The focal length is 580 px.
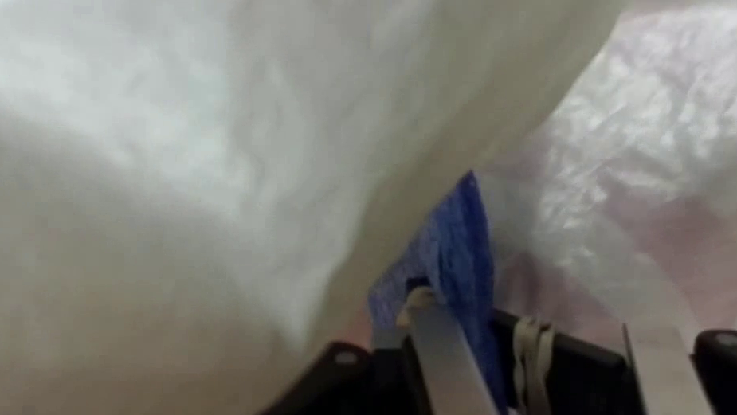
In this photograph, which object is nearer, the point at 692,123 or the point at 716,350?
the point at 716,350

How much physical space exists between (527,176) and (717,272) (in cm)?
6.6

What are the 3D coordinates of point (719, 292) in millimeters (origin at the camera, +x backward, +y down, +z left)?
(-188, 27, -110)

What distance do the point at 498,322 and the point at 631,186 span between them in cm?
8.0

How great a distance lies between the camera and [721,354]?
0.111 m

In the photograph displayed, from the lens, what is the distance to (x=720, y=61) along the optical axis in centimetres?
18.2

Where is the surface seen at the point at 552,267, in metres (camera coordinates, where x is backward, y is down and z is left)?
(-0.192, 0.020, -0.060)

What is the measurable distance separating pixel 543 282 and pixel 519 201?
28mm

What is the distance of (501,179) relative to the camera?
0.626 ft

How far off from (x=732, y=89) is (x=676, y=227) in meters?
0.044

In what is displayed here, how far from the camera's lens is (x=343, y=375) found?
10.8cm

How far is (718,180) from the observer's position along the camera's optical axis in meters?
0.186

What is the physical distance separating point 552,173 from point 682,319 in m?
0.061

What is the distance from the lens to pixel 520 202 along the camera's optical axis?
192mm

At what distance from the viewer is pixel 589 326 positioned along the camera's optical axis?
0.623 ft

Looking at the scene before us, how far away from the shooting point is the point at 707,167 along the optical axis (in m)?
0.186

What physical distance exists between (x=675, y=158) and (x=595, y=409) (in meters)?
0.098

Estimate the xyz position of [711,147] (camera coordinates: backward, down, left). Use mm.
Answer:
(-185, -18, -105)

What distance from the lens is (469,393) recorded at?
9.7 cm
